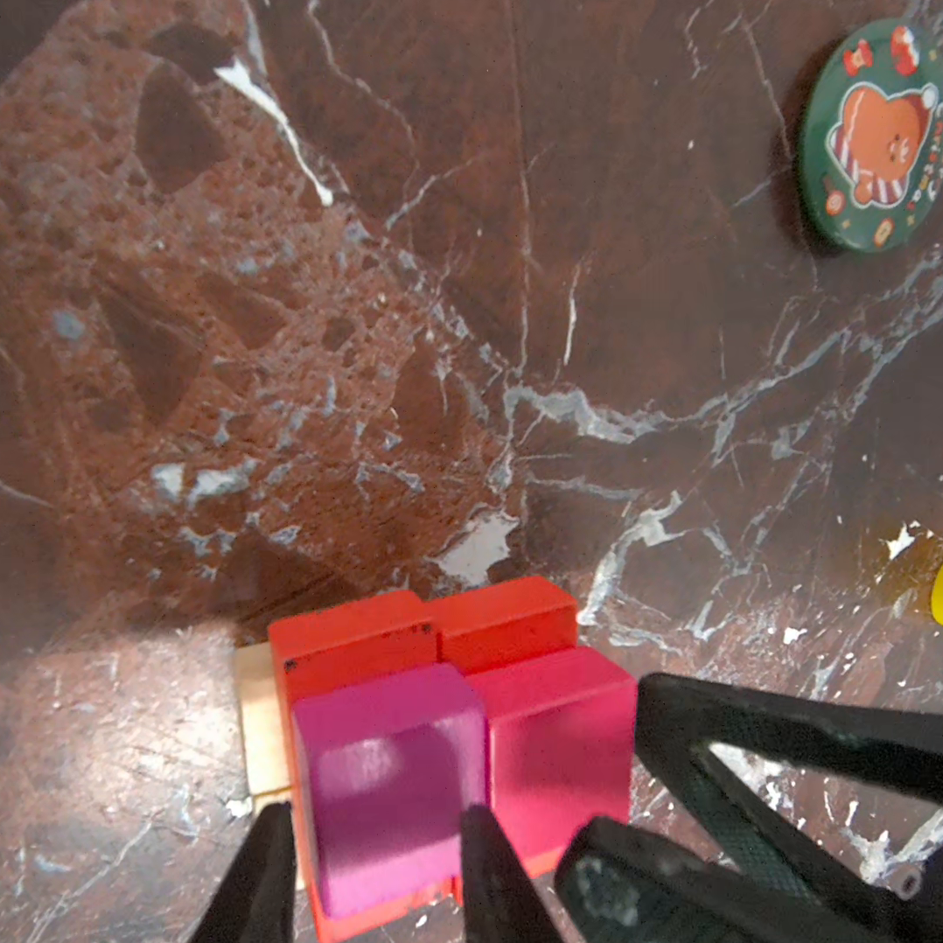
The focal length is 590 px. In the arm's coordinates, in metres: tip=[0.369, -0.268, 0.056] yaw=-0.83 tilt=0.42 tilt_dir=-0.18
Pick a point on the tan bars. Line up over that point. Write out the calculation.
Tan bars: at (260, 711)
Spot straight below the gripper: (379, 844)
Error right in the image ≈ -0.015 m
Error up in the image ≈ 0.009 m
Image right, in the arm's axes = (cos(yaw), sin(yaw)) = (cos(-0.83), sin(-0.83)) = (0.675, -0.738)
Image up, in the arm's axes = (-sin(yaw), cos(yaw)) = (0.738, 0.675)
Move = error right × image right + error up × image up = -0.015 × (0.675, -0.738) + 0.009 × (0.738, 0.675) = (-0.003, 0.017) m
Goal = tip + move = (0.369, -0.268) + (-0.003, 0.017) = (0.366, -0.251) m
Distance to move = √((-0.003)² + 0.017²) = 0.017 m
Lined up before moving (within 0.02 m)? 0.017 < 0.02, so yes
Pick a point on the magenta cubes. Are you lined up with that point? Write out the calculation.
Magenta cubes: at (395, 784)
Spot straight below the gripper: (379, 844)
Error right in the image ≈ 0.002 m
Error up in the image ≈ 0.010 m
Image right, in the arm's axes = (cos(yaw), sin(yaw)) = (cos(-0.83), sin(-0.83)) = (0.675, -0.738)
Image up, in the arm's axes = (-sin(yaw), cos(yaw)) = (0.738, 0.675)
Move = error right × image right + error up × image up = 0.002 × (0.675, -0.738) + 0.010 × (0.738, 0.675) = (0.009, 0.005) m
Goal = tip + move = (0.369, -0.268) + (0.009, 0.005) = (0.378, -0.263) m
Distance to move = √(0.009² + 0.005²) = 0.010 m
Lined up (within 0.02 m)? 0.010 < 0.02, so yes
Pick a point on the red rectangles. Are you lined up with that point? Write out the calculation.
Red rectangles: at (505, 618)
Spot straight below the gripper: (379, 844)
Error right in the image ≈ 0.031 m
Error up in the image ≈ 0.026 m
Image right, in the arm's axes = (cos(yaw), sin(yaw)) = (cos(-0.83), sin(-0.83)) = (0.675, -0.738)
Image up, in the arm's axes = (-sin(yaw), cos(yaw)) = (0.738, 0.675)
Move = error right × image right + error up × image up = 0.031 × (0.675, -0.738) + 0.026 × (0.738, 0.675) = (0.040, -0.005) m
Goal = tip + move = (0.369, -0.268) + (0.040, -0.005) = (0.409, -0.273) m
Distance to move = √(0.040² + (-0.005)²) = 0.040 m
Lined up (within 0.02 m)? 0.040 ≥ 0.02, so no
